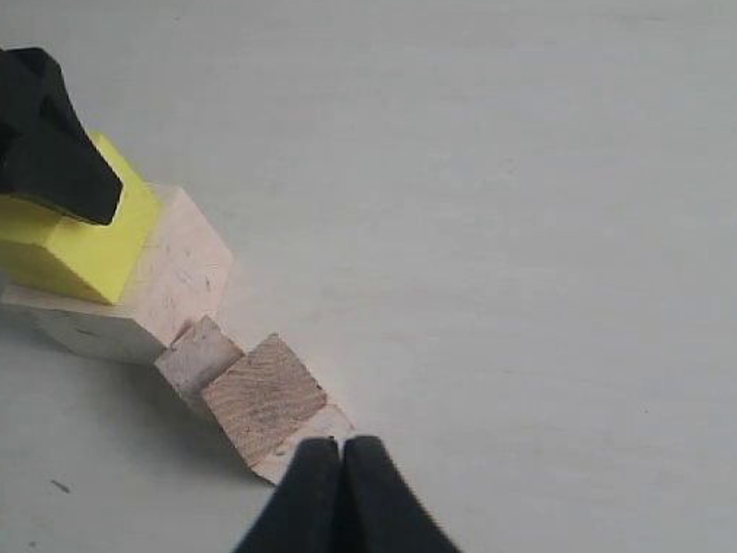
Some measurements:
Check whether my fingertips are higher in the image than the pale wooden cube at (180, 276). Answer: no
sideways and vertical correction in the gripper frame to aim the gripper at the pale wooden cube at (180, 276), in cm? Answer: 8.0 to the left and 5.4 down
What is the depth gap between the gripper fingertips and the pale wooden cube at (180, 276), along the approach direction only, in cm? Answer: 26.5
